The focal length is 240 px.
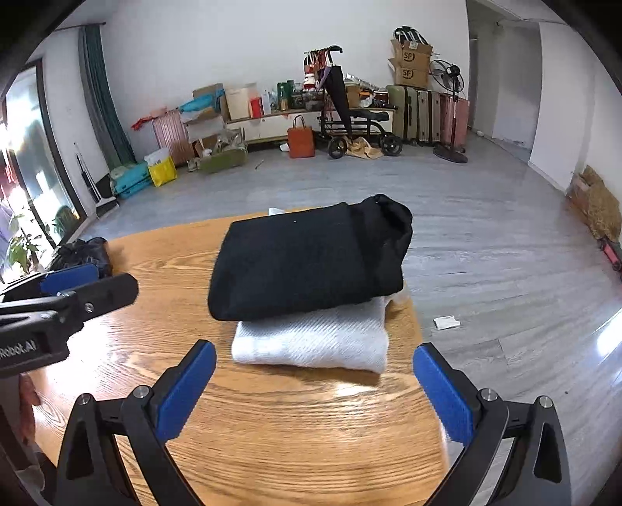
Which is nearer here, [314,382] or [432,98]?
[314,382]

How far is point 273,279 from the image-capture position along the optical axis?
27.4 cm

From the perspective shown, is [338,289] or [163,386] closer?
[163,386]

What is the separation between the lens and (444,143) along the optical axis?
196.0 cm

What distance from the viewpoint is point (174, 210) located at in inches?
59.70

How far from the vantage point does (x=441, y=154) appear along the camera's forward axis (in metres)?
1.84

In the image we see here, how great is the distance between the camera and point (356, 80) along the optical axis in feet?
6.02

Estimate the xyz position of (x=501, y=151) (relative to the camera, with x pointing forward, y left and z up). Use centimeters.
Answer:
(221.5, -260.6, 166.4)

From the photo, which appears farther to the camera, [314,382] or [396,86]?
[396,86]

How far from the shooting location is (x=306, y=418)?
25.8 centimetres

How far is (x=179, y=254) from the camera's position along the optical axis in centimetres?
50.2

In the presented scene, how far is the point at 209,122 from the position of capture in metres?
1.66

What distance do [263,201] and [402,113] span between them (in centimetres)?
163.9

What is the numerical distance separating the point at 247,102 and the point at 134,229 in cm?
145.0

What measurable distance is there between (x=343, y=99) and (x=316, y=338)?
181.1 cm

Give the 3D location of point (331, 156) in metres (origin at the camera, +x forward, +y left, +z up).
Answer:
(1.798, -0.153, 0.949)

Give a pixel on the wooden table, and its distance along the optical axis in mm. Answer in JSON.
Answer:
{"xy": [292, 420], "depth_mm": 257}

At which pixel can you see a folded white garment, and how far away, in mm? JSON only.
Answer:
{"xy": [315, 339], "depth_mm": 271}

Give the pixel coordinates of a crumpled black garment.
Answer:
[86, 253]

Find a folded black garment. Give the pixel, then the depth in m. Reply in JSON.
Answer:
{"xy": [307, 261], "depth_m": 0.276}

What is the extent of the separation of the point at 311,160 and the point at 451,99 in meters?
1.57
